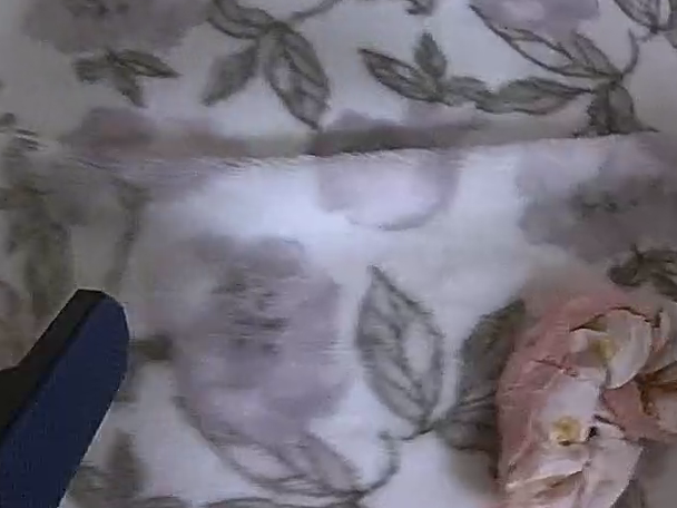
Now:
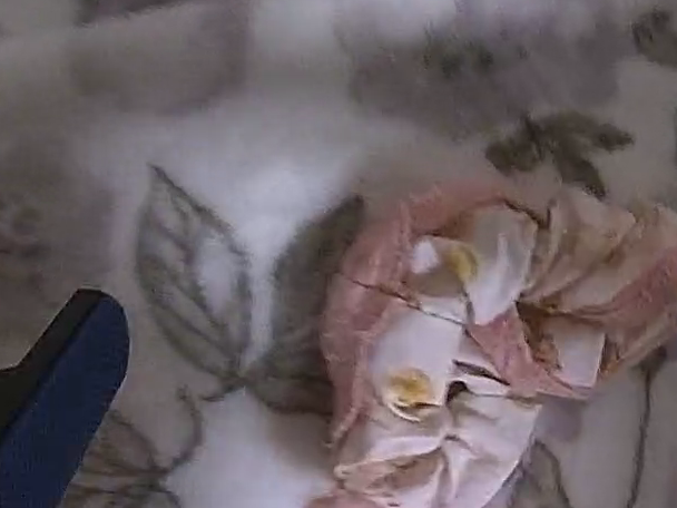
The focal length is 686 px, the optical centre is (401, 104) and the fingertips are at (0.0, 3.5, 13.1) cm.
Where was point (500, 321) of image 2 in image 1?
[625, 387]
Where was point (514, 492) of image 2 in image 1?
out of view
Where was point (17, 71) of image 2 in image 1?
[266, 186]
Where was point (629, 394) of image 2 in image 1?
out of view
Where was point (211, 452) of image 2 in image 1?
[403, 478]
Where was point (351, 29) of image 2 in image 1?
[525, 180]
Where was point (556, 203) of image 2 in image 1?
[663, 310]
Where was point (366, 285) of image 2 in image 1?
[537, 360]
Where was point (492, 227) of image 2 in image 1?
[623, 324]
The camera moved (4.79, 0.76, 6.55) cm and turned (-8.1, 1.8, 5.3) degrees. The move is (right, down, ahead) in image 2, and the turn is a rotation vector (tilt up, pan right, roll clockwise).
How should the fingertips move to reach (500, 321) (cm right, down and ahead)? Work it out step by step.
In image 1: (625, 387)
Lens distortion: too large to triangulate
Estimated depth ≈ 13.3 cm
Right of the camera ≈ 2.0 cm
Down from the camera ≈ 4.4 cm
From the fingertips = (right, down, depth) - fingertips = (2.0, 4.4, 13.3) - (0.0, 3.5, 13.1) = (2.0, 0.9, 0.2) cm
Between the fingers? maybe
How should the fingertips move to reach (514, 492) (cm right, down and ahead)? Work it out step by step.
In image 1: out of view, so can't triangulate
Estimated depth ≈ 14.4 cm
Right of the camera ≈ 2.7 cm
Down from the camera ≈ 9.3 cm
From the fingertips = (right, down, depth) - fingertips = (2.7, 9.3, 14.4) - (0.0, 3.5, 13.1) = (2.7, 5.8, 1.3) cm
Between the fingers? no
